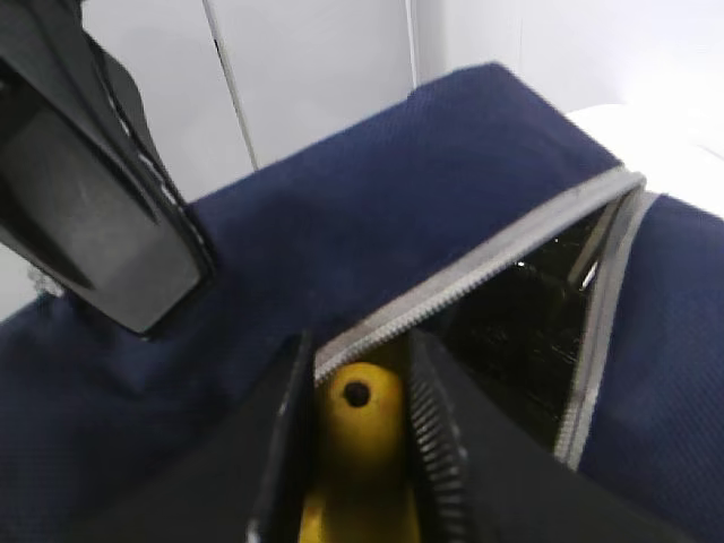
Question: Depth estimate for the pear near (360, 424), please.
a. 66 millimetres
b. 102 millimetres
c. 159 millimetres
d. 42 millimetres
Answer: b

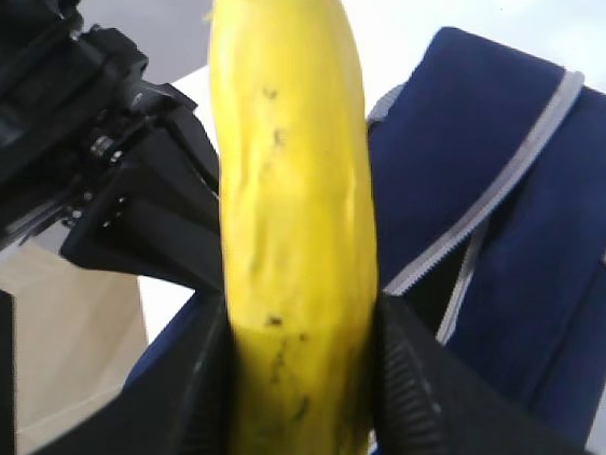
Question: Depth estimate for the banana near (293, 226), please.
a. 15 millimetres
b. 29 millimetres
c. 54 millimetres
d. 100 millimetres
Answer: d

